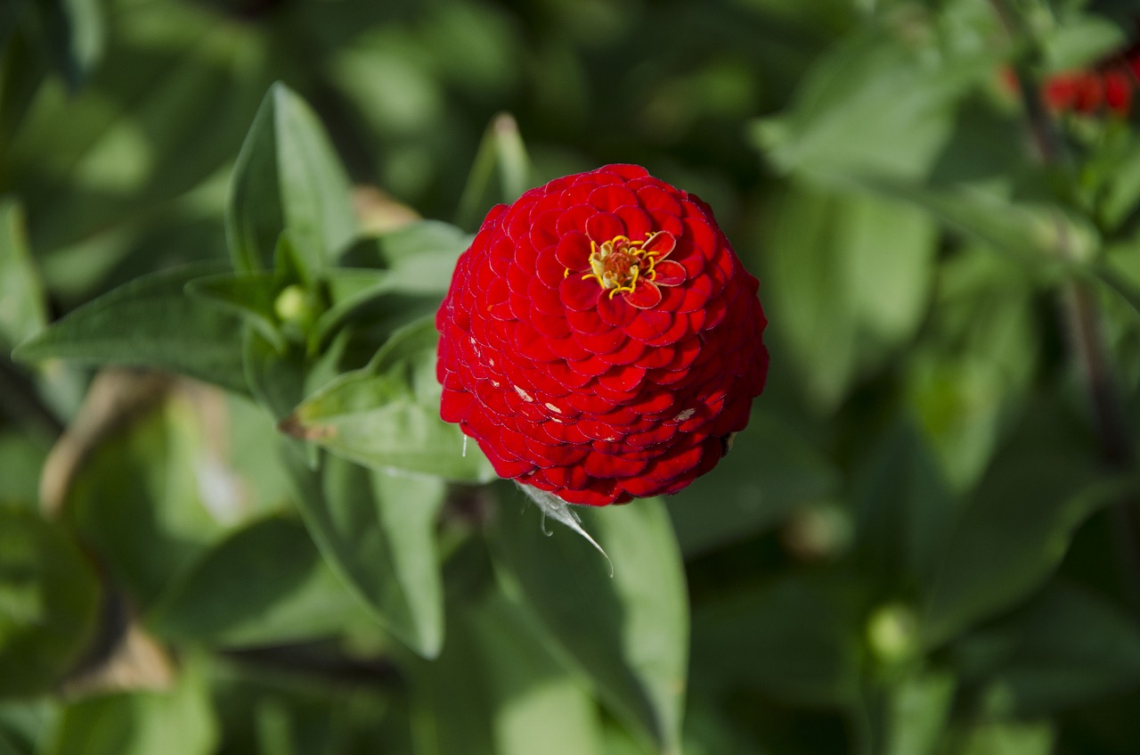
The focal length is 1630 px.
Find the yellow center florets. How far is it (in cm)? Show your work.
Pixel: (622, 264)
Edges: (568, 272), (658, 256)
Size in the image = sqrt((658 - 568)**2 + (272 - 256)**2) = 91 px
Real size ~ 1.3 cm
Depth = focal length * real size / size in the image = 1630 * 1.3 / 91 = 23.3 cm
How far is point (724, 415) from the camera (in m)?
0.25
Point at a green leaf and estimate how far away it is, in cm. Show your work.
Pixel: (1013, 526)
Edges: (926, 640), (1078, 441)
Size in the image = sqrt((1078 - 926)**2 + (640 - 441)**2) = 250 px
Real size ~ 5.4 cm
Depth = focal length * real size / size in the image = 1630 * 5.4 / 250 = 35.2 cm
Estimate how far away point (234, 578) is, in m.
0.32
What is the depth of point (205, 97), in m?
0.41
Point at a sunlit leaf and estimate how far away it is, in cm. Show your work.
Pixel: (147, 331)
Edges: (24, 342), (236, 331)
Size in the image = sqrt((236 - 24)**2 + (342 - 331)**2) = 212 px
Real size ~ 3.6 cm
Depth = focal length * real size / size in the image = 1630 * 3.6 / 212 = 27.7 cm
